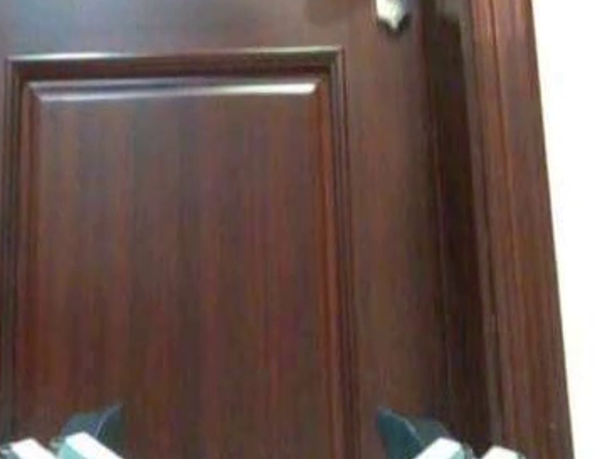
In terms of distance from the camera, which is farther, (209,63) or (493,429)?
(209,63)

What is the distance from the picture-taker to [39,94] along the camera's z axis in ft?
2.182

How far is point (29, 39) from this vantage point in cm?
67.2

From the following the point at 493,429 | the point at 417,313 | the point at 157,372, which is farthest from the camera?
the point at 417,313

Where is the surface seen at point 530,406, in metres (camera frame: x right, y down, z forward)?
(0.221, 0.133, 0.584)

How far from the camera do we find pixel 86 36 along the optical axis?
0.686 meters

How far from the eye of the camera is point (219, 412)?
0.650 m

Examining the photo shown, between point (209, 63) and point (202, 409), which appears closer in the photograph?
point (202, 409)

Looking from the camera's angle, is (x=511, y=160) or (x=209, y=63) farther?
(x=209, y=63)

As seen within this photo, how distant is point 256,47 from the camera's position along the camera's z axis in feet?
2.361

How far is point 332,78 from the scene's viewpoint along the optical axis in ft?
2.394

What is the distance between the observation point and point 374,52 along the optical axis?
74.3cm

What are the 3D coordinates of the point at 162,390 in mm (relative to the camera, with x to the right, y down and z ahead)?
(-175, 147, 642)

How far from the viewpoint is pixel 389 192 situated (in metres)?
0.717

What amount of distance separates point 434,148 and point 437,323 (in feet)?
0.535

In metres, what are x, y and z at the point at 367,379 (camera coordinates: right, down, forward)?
(0.071, 0.137, 0.680)

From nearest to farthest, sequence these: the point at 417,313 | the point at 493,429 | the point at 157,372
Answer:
1. the point at 493,429
2. the point at 157,372
3. the point at 417,313

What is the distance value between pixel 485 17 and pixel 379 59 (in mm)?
139

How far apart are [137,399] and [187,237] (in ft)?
0.526

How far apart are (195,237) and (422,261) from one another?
284 mm

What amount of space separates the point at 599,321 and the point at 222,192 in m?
0.430

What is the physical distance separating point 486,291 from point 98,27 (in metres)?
0.530

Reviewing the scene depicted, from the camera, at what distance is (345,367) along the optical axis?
679mm
